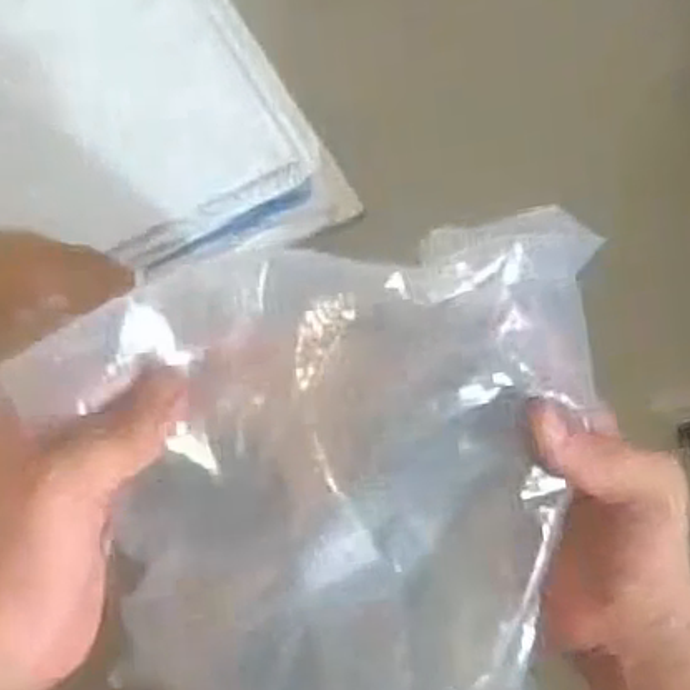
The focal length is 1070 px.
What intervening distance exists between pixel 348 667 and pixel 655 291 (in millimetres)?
315

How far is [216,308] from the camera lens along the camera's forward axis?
400 mm

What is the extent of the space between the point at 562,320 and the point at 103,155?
28.7 centimetres

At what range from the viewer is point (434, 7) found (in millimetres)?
698

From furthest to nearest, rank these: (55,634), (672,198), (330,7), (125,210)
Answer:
1. (330,7)
2. (672,198)
3. (125,210)
4. (55,634)

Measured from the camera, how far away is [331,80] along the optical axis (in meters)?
0.717

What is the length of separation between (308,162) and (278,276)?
0.198 m

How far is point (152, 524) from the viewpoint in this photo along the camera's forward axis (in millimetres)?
427

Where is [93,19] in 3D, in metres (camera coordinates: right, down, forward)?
(-0.145, -0.187, 0.616)

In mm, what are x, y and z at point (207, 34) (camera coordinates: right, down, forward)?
(-79, -177, 615)

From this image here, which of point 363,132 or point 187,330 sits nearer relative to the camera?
point 187,330

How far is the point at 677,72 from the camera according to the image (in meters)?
0.640

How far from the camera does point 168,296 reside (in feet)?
1.288

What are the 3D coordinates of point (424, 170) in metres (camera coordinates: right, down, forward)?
(0.051, -0.113, 0.706)

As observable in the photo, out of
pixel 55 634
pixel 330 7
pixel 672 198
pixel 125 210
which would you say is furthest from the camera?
pixel 330 7

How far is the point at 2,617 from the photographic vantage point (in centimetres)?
35.5

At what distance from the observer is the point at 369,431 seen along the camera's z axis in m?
0.412

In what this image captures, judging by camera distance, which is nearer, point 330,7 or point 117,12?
point 117,12

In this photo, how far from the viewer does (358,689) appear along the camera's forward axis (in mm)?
426

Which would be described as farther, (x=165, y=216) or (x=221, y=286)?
(x=165, y=216)

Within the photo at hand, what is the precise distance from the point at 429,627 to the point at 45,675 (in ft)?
0.491

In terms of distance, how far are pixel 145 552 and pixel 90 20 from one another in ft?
1.096

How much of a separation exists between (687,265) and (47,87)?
0.377m
